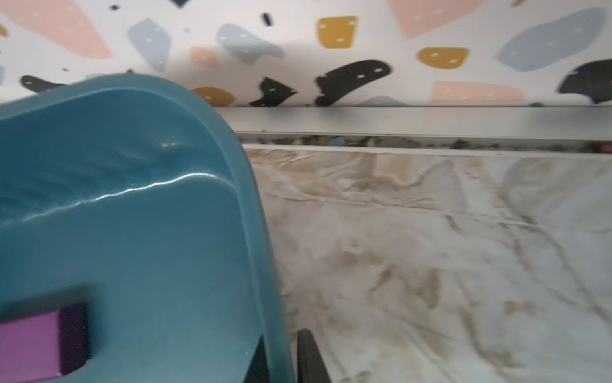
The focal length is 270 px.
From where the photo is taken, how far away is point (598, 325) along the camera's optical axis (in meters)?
0.128

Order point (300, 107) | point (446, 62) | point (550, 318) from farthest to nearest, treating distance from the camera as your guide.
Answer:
point (300, 107) > point (446, 62) > point (550, 318)

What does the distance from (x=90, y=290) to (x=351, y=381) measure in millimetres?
141

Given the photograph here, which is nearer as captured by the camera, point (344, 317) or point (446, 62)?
point (344, 317)

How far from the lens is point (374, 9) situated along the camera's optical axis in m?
0.137

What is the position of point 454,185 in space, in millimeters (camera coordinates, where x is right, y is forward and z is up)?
(81, 153, 3)

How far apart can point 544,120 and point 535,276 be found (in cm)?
9.7

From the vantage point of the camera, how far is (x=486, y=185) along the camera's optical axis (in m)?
0.151

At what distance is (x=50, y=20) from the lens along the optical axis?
0.508ft

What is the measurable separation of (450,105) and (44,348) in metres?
0.267

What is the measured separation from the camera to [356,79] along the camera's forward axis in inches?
6.98

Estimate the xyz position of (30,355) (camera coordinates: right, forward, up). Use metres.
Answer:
(-0.135, 0.122, -0.075)

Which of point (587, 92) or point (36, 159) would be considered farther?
point (587, 92)

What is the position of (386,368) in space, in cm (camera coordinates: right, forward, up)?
(3.7, 13.0, -7.8)

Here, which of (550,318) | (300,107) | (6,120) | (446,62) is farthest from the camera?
(300,107)

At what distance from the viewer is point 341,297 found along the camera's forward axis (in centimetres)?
14.1

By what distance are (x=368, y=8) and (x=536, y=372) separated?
0.570ft

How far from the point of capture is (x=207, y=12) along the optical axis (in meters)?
0.143

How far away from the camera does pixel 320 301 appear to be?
0.464ft

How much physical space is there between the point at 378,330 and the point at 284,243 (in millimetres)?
62

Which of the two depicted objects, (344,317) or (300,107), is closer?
(344,317)

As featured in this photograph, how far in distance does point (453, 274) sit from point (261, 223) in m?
0.111

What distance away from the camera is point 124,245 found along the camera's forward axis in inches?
5.39
